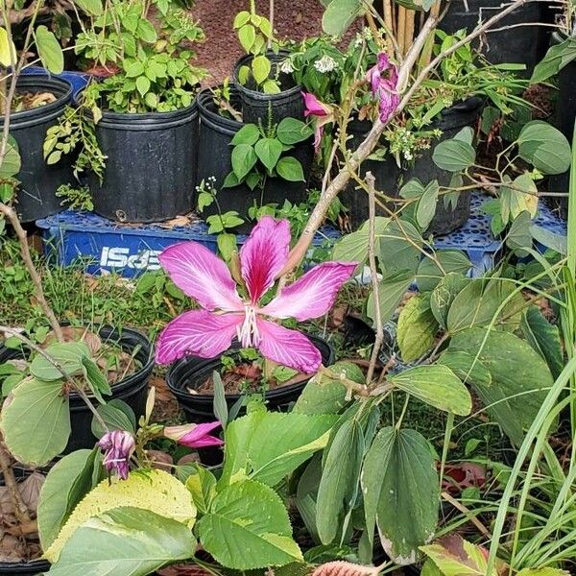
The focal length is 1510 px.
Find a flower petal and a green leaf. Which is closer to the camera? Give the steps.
Flower petal: at (311, 292), depth ≈ 99.4 cm
Green leaf: at (129, 496), depth ≈ 109.4 cm
Comparison: 99.4 < 109.4
Closer to the camera: flower petal
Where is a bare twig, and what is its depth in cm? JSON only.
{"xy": [373, 276], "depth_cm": 111.2}
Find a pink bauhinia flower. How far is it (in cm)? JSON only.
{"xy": [248, 310], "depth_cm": 99.8}
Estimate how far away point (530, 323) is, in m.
1.226
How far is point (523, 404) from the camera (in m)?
1.121
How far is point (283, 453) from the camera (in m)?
1.103
